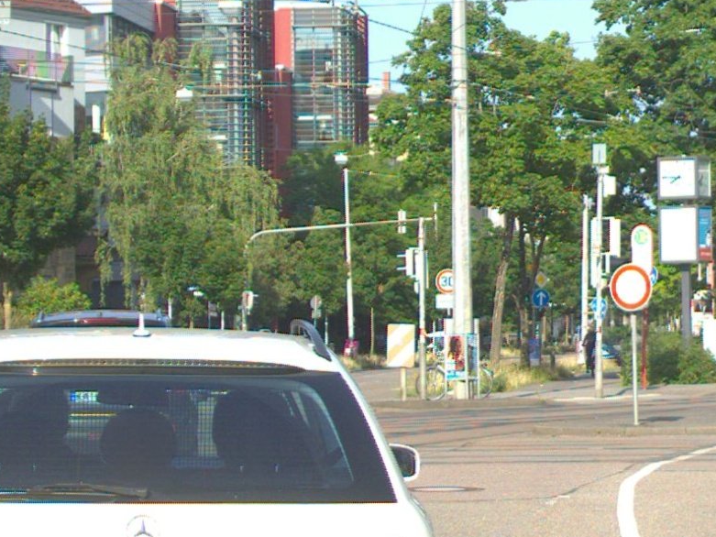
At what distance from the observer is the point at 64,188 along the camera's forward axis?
79.0 meters

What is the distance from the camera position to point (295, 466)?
8.11m

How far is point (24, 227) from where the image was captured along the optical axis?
79.5m

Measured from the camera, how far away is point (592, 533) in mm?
21701

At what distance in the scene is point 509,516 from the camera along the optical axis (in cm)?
2363

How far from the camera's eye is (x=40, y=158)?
79212 mm

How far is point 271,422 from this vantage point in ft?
26.9
